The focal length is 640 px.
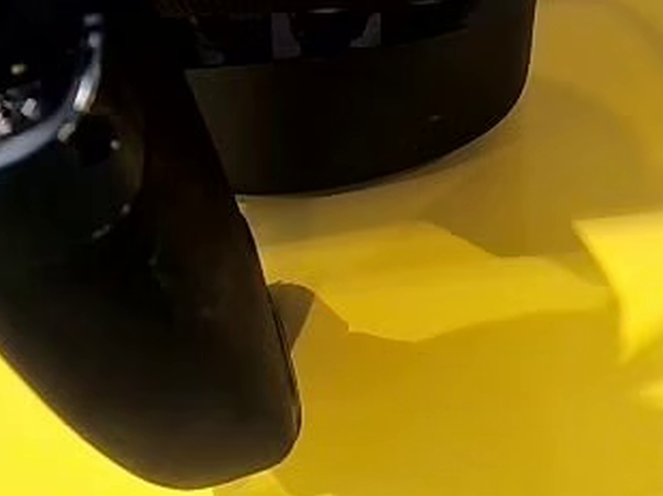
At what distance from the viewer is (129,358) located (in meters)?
0.059

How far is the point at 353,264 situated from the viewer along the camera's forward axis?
131 mm

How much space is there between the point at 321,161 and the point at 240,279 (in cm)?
8.3

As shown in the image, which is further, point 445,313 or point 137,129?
point 445,313

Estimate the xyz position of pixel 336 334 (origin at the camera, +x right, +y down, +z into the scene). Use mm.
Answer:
(1, 15, 117)

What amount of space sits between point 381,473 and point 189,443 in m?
0.036

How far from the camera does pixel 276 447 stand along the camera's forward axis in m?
0.076

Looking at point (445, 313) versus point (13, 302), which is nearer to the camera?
point (13, 302)

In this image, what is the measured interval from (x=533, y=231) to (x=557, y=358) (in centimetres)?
3.2

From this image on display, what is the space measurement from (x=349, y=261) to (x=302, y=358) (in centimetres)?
2.6

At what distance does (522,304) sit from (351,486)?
43 mm

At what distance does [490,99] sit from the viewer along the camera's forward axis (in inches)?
5.97

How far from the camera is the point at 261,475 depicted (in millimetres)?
98

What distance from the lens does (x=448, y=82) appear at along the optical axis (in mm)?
140

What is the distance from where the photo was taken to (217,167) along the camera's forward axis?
0.211 ft

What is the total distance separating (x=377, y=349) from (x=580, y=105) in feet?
0.279

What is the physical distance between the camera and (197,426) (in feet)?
0.219

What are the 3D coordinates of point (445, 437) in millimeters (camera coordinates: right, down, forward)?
(16, 27, 96)

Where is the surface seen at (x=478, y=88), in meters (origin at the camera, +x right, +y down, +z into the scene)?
(0.032, -0.035, 0.146)

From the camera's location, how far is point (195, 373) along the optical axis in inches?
2.48
